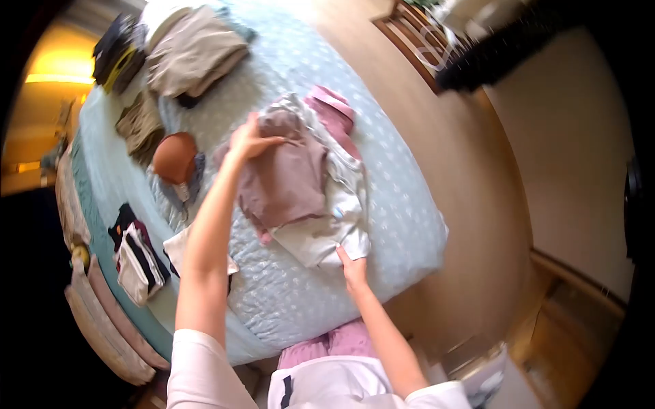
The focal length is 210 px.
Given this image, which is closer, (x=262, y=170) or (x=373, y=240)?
(x=262, y=170)

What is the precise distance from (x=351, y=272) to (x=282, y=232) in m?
0.190

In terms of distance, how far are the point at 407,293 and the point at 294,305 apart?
811 mm

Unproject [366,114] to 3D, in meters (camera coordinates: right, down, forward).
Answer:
(0.116, -0.234, 0.471)

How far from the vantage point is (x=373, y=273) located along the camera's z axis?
53.9 cm

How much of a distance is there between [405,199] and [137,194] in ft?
2.846

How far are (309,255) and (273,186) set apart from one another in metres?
0.187

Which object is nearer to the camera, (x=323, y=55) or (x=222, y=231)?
(x=222, y=231)

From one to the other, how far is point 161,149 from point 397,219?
654 millimetres

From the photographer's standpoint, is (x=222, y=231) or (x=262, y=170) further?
(x=262, y=170)

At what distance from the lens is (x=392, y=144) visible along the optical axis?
0.482m

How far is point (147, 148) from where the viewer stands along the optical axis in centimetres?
49.6

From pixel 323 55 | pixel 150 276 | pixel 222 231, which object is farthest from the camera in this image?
pixel 150 276

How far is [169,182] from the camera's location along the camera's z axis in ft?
1.557

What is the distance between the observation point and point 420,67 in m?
0.931

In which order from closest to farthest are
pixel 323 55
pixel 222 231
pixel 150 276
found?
1. pixel 222 231
2. pixel 323 55
3. pixel 150 276

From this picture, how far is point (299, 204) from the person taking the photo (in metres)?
0.461

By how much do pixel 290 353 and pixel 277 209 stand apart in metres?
0.464

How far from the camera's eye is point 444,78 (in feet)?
2.625

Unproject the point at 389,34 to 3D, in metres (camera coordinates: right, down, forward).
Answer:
(0.435, -1.084, 0.907)

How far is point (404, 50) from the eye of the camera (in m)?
0.926

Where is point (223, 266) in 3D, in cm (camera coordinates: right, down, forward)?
(-14.2, 8.3, 28.1)

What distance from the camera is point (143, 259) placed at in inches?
20.37
